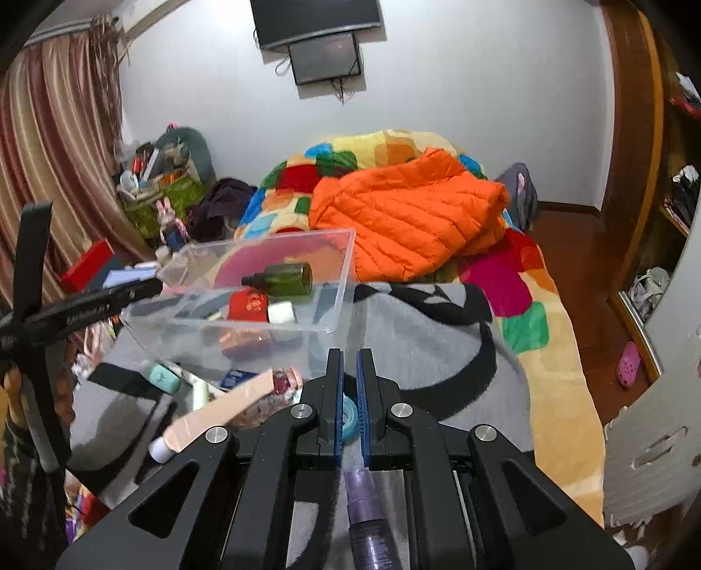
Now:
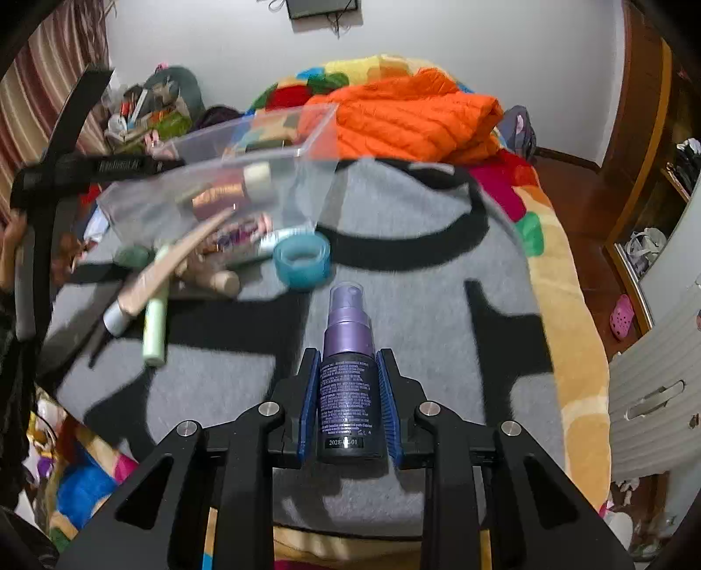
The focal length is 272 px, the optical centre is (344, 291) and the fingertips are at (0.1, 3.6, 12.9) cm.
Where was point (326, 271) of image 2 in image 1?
[354, 430]
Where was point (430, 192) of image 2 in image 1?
[443, 329]
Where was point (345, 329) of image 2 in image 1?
[361, 505]
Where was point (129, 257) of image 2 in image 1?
[160, 379]
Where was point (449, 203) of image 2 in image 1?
[461, 343]
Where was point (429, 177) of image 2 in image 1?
[443, 314]
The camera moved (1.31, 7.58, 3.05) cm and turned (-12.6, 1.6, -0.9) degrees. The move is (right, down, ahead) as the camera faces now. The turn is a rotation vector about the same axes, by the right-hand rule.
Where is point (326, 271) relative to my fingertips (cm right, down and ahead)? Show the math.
Match in image 1: (354, 430)
Lens distortion: too large to triangulate
Depth ≈ 17.6 cm
Right of the camera = (x − centre x) × depth ÷ focal length = (326 − 344) × 17.6 ÷ 272 = -1.2 cm
Down from the camera = (y − centre y) × depth ÷ focal length = (271 − 291) × 17.6 ÷ 272 = -1.3 cm
Offset = (right, down, depth) − fingertips = (-1.2, -1.3, 17.6) − (0.1, 3.6, 12.9) = (-1.3, -4.9, 4.7) cm
Is that point where the fingertips would close? no
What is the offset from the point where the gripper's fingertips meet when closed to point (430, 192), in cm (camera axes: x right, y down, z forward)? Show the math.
Match in image 1: (443, 329)
Lens distortion: too large to triangulate
Depth ≈ 22.8 cm
Right of the camera ≈ 7.8 cm
Down from the camera ≈ -9.0 cm
Offset = (right, down, depth) − fingertips = (7.8, -9.0, 22.8) − (0.1, 3.6, 12.9) = (7.7, -12.6, 9.9) cm
Is that point where the fingertips would close? no
